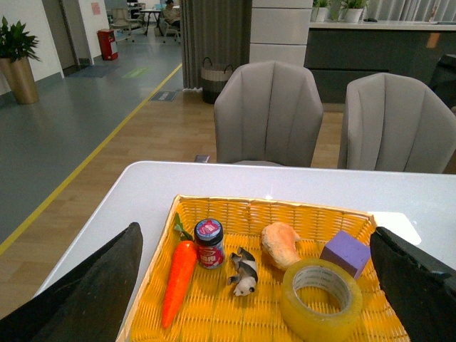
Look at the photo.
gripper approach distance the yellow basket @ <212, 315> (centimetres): 18.0
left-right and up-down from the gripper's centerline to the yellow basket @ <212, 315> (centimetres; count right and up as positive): (-3.0, -31.8)
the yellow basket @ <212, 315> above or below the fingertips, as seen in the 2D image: below
